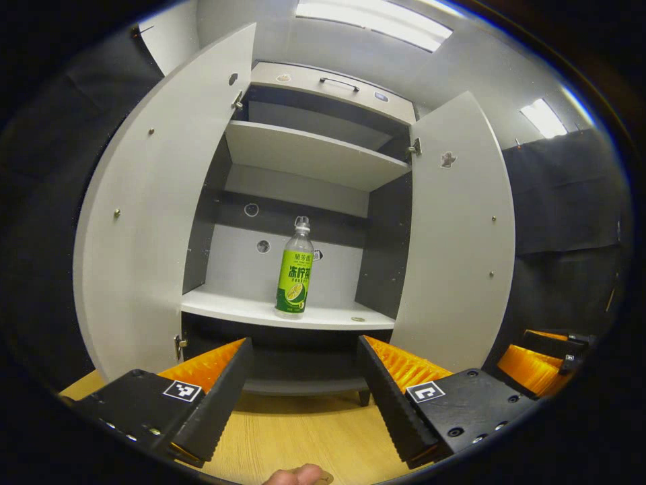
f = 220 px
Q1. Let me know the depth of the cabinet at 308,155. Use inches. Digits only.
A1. 20.0

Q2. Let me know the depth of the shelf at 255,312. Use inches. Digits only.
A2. 14.8

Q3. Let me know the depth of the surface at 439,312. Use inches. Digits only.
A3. 12.6

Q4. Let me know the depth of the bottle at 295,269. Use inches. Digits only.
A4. 14.8

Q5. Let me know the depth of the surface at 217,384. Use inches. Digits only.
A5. 2.9

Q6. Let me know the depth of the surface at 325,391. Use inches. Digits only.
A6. 15.0

